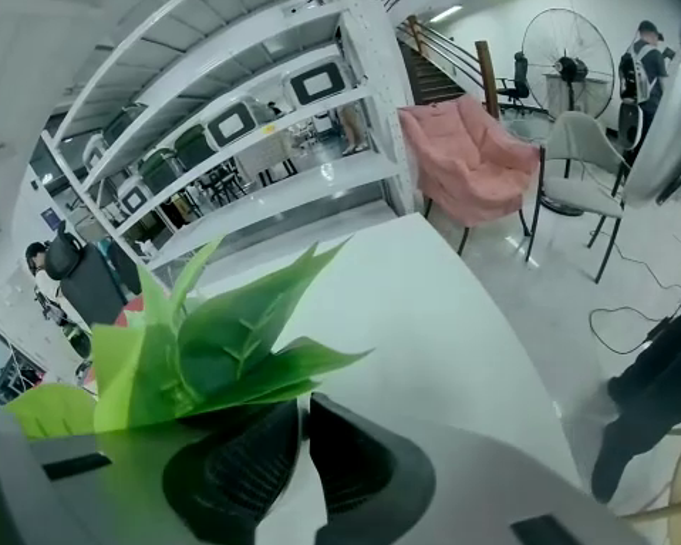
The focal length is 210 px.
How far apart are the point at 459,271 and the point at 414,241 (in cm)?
9.0

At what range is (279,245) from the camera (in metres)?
1.859

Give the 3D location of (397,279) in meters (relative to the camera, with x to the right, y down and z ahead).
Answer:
(0.076, 0.009, 0.286)

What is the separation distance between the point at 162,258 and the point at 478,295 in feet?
6.085

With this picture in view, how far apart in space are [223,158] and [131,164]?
49.17 inches

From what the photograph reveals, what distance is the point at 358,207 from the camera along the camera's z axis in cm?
187.7

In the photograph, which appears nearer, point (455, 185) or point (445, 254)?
point (445, 254)

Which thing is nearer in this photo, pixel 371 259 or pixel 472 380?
pixel 472 380

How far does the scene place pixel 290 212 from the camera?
75.32 inches

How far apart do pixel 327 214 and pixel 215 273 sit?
123.8 centimetres

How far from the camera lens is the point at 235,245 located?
202.5cm

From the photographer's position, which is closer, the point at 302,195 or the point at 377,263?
the point at 377,263

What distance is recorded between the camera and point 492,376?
0.547 feet

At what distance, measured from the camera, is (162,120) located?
36.56 inches

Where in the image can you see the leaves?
[199, 350]

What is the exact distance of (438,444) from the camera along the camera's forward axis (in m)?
0.138

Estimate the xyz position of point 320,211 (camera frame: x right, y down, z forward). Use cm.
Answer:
(-17.2, -55.7, 191.7)

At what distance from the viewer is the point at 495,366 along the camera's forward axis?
172mm
